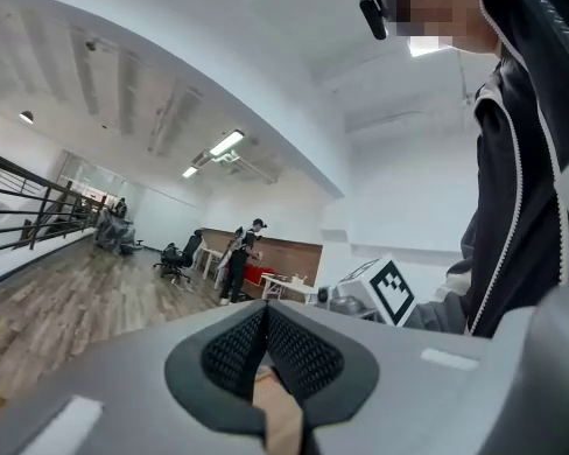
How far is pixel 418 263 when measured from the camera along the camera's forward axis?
1.897 metres

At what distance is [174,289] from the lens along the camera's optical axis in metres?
2.587

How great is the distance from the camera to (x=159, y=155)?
4791 mm

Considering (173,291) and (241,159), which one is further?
(241,159)

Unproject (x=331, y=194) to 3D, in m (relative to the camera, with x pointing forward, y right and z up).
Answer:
(2.460, 0.677, 0.468)

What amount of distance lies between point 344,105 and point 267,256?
9.794 feet

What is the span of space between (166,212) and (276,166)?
13.014 ft

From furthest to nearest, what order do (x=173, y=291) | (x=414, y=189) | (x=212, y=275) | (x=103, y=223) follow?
(x=212, y=275) > (x=103, y=223) > (x=173, y=291) > (x=414, y=189)

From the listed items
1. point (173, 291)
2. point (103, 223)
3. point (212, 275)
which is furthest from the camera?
point (212, 275)

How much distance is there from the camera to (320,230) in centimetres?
287.6

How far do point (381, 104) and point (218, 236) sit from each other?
506.5 centimetres

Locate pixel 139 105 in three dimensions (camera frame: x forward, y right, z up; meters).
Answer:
(2.877, -3.519, 3.001)

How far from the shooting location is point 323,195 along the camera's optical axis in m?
3.001

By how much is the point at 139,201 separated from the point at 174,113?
3.299 meters

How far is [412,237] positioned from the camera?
1.893 metres

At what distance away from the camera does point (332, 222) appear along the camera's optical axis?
2.476 m

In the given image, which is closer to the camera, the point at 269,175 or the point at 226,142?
the point at 226,142

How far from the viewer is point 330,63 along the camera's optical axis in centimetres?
163.8

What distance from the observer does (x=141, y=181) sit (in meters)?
4.535

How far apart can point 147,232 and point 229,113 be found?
5238 millimetres

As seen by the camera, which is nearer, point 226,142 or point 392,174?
point 392,174

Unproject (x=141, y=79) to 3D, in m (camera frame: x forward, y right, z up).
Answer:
(2.154, -2.822, 2.989)

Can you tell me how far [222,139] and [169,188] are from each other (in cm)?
345.0
